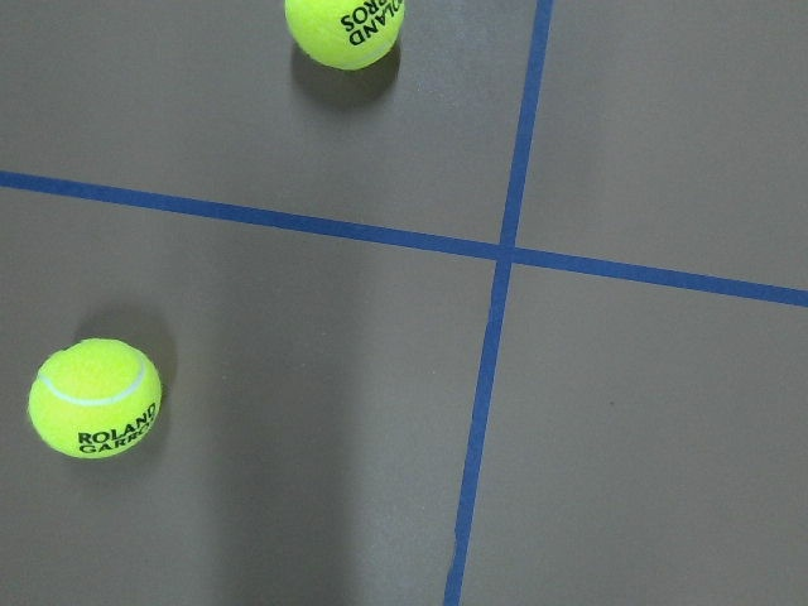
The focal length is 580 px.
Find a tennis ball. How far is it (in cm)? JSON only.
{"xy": [94, 400], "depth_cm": 31.2}
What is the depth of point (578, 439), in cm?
37.5
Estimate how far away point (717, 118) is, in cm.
37.0
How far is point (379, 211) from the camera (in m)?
0.372
